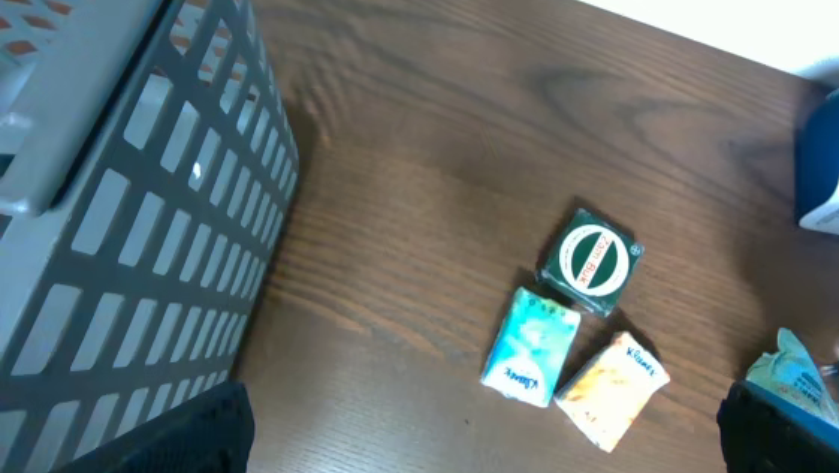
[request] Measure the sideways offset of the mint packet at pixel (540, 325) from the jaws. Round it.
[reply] Maybe 4 centimetres to the right.
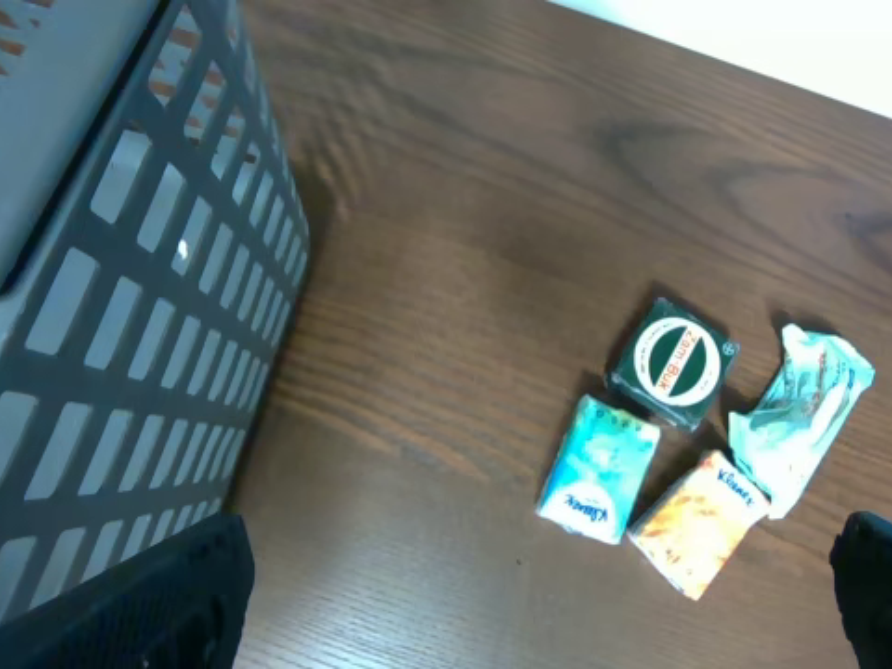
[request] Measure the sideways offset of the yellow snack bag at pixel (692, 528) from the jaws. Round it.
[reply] Maybe 9 centimetres to the right.
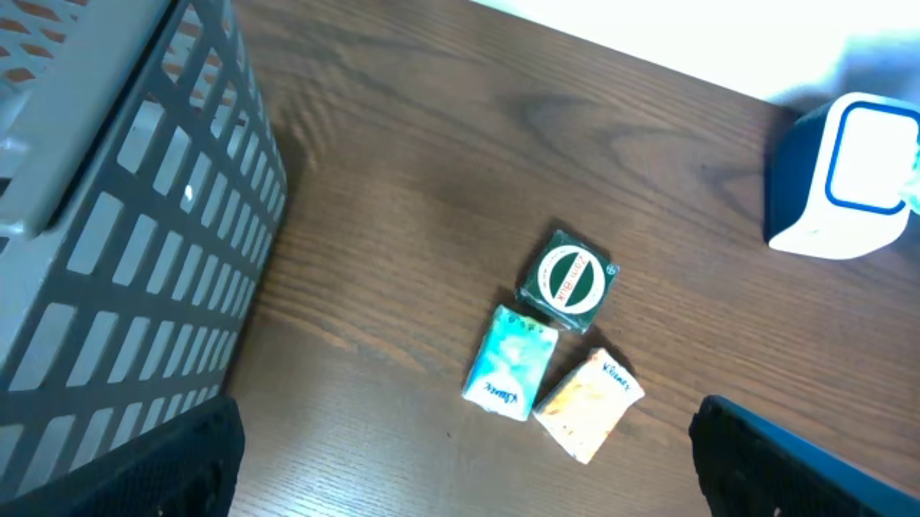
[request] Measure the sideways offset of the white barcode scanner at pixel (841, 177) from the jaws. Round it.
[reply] Maybe 30 centimetres to the right.
